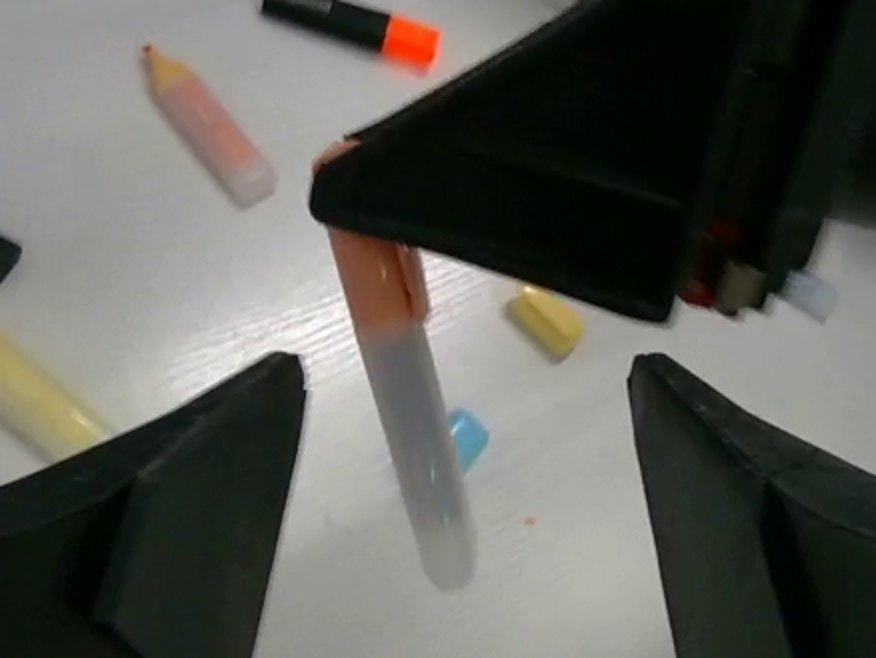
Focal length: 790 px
Forward gap along the gripper's pointing direction between gripper tips and the yellow eraser located at (537, 311) in meters?
=> 0.171
Test item: indicate whether the peach marker located at (195, 111) is located left or right of the gripper.
=> left
how far forward must the claw go to be level with the orange cap located at (413, 41)
Measure in meters.
=> 0.326
remaining end effector advance to the blue eraser located at (471, 435) in meters?
=> 0.101
